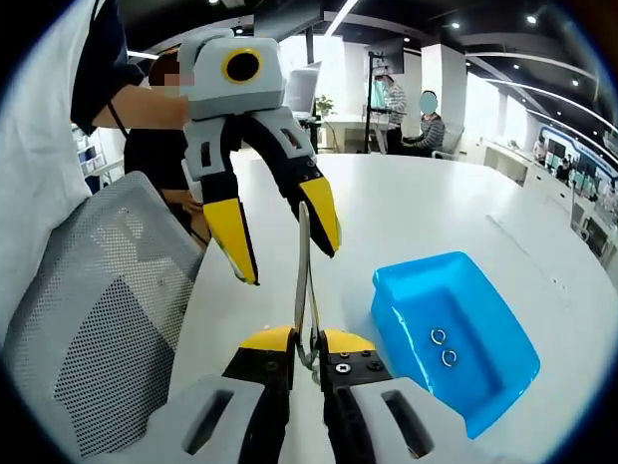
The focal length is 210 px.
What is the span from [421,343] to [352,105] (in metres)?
4.15

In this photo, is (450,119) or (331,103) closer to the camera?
(331,103)

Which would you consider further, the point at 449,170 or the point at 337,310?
the point at 449,170

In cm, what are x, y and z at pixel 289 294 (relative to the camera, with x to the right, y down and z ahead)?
(-2.1, 6.8, 22.2)

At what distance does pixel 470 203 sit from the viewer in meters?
0.41

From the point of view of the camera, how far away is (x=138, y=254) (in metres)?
0.19

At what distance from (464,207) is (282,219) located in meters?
0.41

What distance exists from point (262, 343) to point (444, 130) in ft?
8.22

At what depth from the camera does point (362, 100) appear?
3334 mm

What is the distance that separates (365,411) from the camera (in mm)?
43

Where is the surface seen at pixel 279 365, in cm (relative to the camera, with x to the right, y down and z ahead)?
(-1.1, 5.2, 6.9)

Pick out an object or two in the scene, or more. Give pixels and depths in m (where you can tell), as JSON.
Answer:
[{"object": "tweezers", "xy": [304, 278]}, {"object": "container", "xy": [458, 339], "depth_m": 0.153}]

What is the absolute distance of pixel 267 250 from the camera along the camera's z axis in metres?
0.28

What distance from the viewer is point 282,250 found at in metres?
0.28

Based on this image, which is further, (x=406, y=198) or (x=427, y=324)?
(x=406, y=198)

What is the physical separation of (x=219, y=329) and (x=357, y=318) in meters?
0.14

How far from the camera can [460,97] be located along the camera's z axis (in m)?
2.75

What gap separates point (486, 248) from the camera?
266 millimetres
